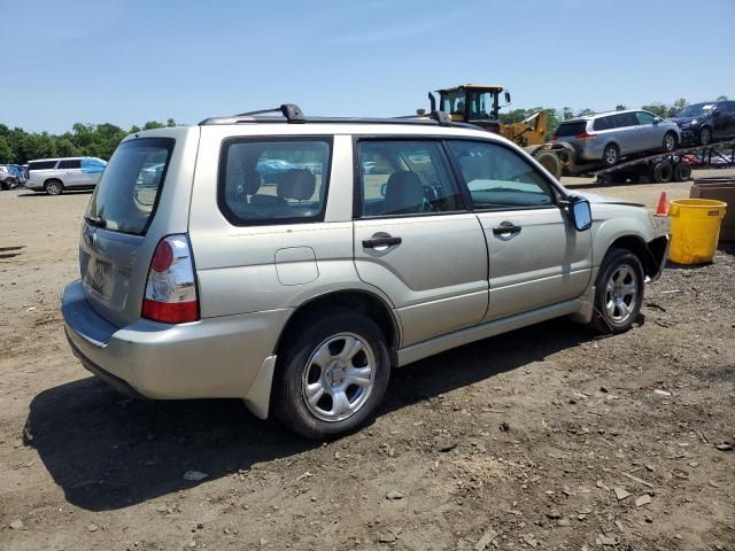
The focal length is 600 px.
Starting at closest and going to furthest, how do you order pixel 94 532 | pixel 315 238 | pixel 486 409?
pixel 94 532, pixel 315 238, pixel 486 409

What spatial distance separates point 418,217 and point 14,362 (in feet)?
11.8

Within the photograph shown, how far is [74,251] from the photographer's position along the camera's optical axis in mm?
10344

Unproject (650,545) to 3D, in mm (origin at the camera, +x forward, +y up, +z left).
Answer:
(2498, -1128, -1181)

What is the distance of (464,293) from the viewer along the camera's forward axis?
388 centimetres

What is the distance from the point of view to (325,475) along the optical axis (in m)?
3.12

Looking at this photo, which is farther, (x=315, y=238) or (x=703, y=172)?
(x=703, y=172)

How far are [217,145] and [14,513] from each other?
6.69 ft

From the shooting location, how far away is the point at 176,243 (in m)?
2.87

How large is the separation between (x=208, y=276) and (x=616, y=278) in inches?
141

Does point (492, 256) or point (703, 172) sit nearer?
point (492, 256)

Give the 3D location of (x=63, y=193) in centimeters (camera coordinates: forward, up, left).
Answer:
(2919, 400, 1481)

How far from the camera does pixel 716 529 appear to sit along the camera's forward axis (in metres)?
2.58

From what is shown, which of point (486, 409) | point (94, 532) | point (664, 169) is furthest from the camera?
point (664, 169)

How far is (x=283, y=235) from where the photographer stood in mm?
3111

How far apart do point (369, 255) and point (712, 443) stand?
2163mm

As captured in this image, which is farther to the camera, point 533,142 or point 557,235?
point 533,142

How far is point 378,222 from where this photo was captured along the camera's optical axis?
349 centimetres

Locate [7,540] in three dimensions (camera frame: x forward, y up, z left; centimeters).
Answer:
(267, -118, 161)

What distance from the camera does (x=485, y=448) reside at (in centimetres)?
334

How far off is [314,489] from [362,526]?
0.39 metres

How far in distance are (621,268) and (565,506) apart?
109 inches

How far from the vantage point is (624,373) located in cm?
431
